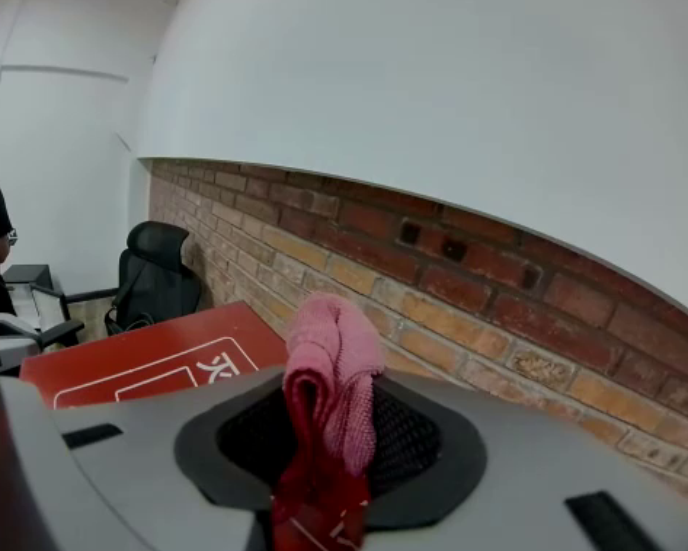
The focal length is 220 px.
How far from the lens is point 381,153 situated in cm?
22.4

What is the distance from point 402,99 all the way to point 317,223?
11.95 inches

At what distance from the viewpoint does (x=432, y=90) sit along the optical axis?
0.581ft

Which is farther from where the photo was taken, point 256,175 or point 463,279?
point 256,175

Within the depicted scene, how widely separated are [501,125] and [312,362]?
0.799ft

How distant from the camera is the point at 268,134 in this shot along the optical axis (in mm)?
318

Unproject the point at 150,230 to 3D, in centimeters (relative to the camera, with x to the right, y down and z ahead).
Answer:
(-83.2, -17.9, 74.7)

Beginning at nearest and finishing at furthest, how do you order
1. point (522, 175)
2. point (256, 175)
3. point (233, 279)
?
1. point (522, 175)
2. point (256, 175)
3. point (233, 279)

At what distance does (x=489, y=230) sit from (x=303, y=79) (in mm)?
364

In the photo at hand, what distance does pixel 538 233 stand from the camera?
16.3 centimetres

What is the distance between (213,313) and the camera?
6.81 inches

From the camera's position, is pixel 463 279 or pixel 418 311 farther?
pixel 418 311

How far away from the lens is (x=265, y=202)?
551mm

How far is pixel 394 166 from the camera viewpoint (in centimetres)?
21.9

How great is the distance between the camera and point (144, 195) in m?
1.433

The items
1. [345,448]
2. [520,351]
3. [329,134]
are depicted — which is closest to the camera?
[345,448]

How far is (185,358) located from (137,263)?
106.0 centimetres

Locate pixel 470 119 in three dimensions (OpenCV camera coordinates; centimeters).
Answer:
(12.4, -14.8, 16.7)

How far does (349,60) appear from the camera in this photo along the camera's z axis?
0.215 m

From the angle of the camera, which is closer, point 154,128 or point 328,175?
point 328,175

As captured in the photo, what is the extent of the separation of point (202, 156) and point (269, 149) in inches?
12.09

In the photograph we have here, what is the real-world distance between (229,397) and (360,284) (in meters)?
0.370

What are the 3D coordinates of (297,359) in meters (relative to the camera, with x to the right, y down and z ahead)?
(-0.018, 0.034, 0.085)
